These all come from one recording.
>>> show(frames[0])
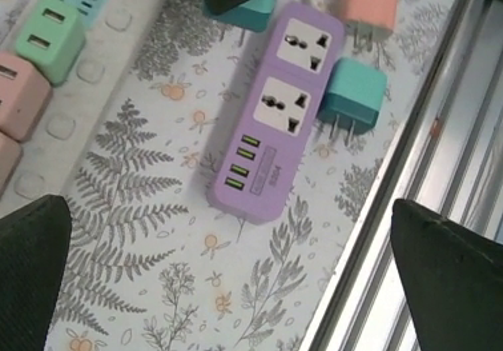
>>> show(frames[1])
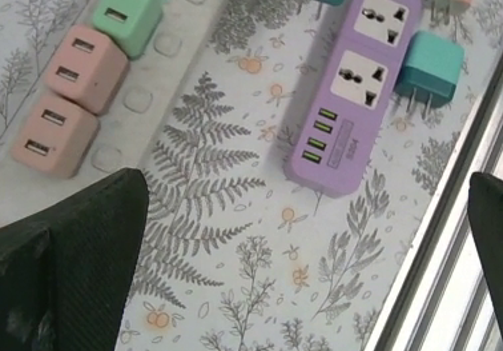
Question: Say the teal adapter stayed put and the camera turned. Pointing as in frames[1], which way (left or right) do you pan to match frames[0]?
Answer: right

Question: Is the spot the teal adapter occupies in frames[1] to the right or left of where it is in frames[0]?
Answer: right

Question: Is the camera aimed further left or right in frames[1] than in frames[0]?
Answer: left

